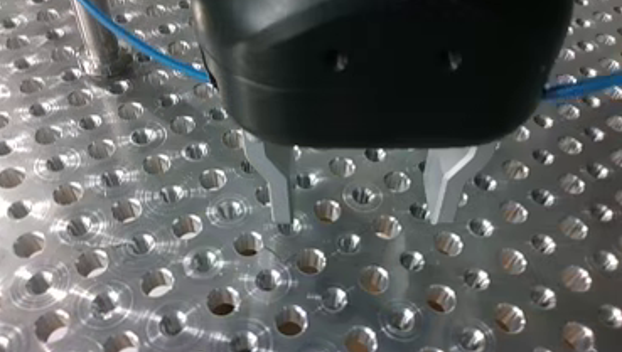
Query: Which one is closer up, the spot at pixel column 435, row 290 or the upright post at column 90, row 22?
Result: spot at pixel column 435, row 290
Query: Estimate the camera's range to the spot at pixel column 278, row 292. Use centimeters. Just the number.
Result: 14.9
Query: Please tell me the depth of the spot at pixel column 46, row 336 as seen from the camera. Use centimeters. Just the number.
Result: 13.8
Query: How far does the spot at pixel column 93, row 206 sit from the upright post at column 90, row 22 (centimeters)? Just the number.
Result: 6.8
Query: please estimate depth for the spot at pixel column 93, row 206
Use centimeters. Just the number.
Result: 16.5
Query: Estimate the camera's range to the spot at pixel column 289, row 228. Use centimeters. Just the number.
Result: 16.4
